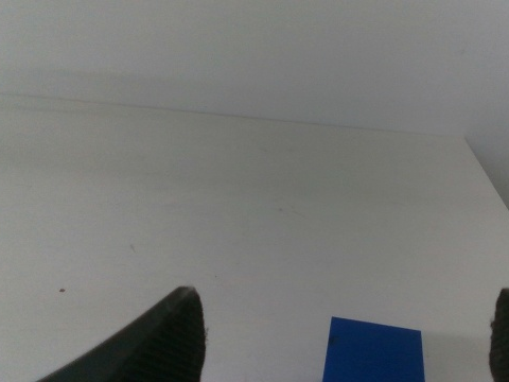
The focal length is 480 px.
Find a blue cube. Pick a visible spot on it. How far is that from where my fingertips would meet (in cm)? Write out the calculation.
Where the fingertips would meet: pixel (352, 317), depth ≈ 11.9 cm
Blue cube: pixel (375, 348), depth ≈ 25.2 cm
Forward = object depth - fingertip depth = 25.2 - 11.9 = 13.3 cm
Right of the fingertips ≈ 2.0 cm
Down from the fingertips ≈ 5.1 cm
Total distance = sqrt(forward^2 + right^2 + down^2) = sqrt(13.3^2 + 2.0^2 + 5.1^2) = 14.4 cm
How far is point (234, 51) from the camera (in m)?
0.606
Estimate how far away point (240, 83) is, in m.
0.626
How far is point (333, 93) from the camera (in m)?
0.633
